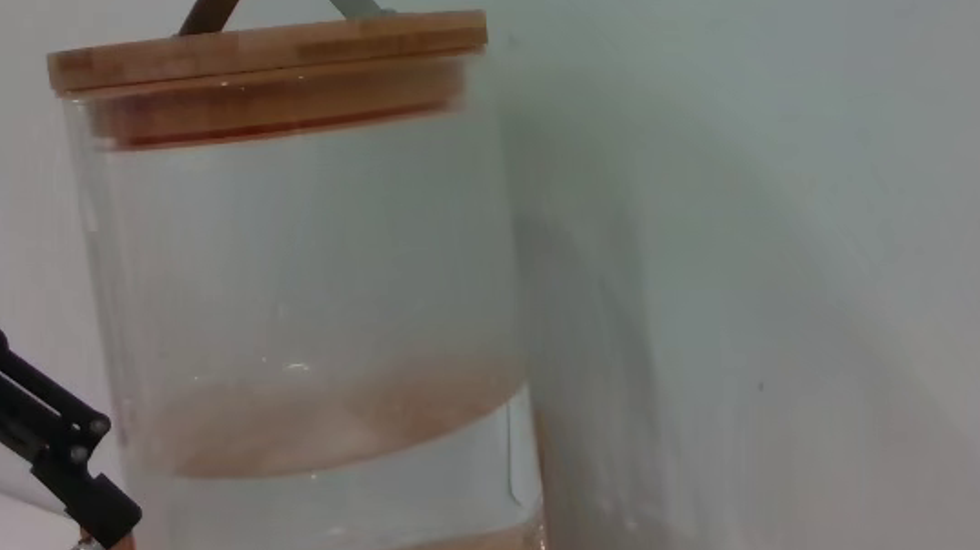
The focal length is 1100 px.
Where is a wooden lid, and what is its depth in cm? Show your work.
Location: (110, 70)
Endpoints: (49, 77), (485, 25)
Apparent size = √((485 − 49)² + (77 − 25)²) = 439 px
Real size ≈ 14.3 cm
Distance = focal length × real size ÷ apparent size = 1100 × 14.3 ÷ 439 = 35.8 cm
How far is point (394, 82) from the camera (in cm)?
36.1
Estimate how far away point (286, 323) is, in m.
0.364
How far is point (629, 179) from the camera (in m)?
0.465
